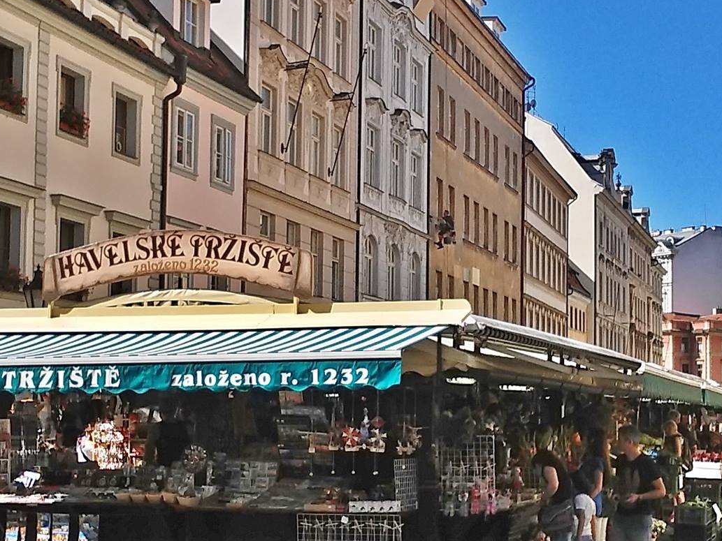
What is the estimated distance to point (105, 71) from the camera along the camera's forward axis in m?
27.6

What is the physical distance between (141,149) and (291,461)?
15630 mm

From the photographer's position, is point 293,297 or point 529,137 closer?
point 293,297

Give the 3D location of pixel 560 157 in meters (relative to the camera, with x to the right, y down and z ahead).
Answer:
(11.01, -6.25, 74.32)

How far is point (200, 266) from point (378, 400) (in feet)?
8.76

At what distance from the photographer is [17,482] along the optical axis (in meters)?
15.0

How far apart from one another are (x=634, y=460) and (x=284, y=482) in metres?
3.60

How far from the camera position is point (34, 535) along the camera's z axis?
13.9m

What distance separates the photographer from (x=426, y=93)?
46700 millimetres

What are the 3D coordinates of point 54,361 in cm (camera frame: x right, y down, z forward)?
(-299, 89, 1311)

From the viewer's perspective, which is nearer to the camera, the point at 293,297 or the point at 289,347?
the point at 289,347

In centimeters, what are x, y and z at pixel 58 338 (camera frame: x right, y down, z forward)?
(-329, 75, 1461)

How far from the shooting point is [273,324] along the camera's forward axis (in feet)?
44.3

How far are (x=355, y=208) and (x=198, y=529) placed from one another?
87.0ft

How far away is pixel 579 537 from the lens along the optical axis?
13.0 metres

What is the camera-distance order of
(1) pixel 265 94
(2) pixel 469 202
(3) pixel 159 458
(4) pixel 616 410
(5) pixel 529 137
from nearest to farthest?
(3) pixel 159 458 → (4) pixel 616 410 → (1) pixel 265 94 → (2) pixel 469 202 → (5) pixel 529 137

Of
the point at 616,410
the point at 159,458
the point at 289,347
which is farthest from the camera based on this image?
the point at 616,410

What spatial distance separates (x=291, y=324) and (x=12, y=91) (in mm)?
13054

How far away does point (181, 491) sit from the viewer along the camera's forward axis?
13464 mm

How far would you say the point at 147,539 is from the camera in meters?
13.8

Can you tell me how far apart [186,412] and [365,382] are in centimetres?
532

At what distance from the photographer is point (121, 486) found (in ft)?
46.7
